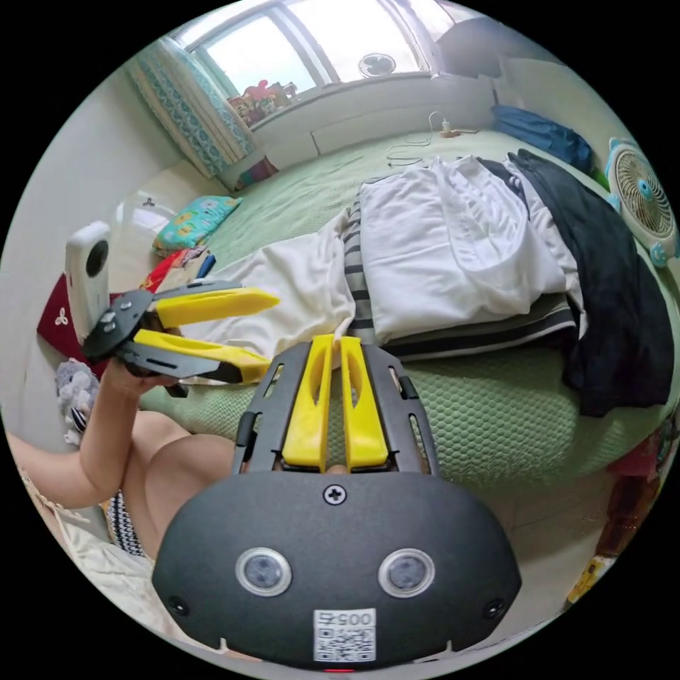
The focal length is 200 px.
The spot at column 295, row 251 appears at a camera distance of 34 centimetres.
The distance between the camera and the spot at column 273, row 418 comes out to 7 centimetres.
The picture puts the spot at column 227, row 182 at a depth of 116 centimetres.
The spot at column 229, row 323 sits 33 centimetres from the camera.
As the crow flies, the spot at column 295, row 251 to the spot at column 379, row 288 is 23 centimetres.
Of the spot at column 379, row 288 and the spot at column 475, row 281, the more remote from the camera is the spot at column 379, row 288.
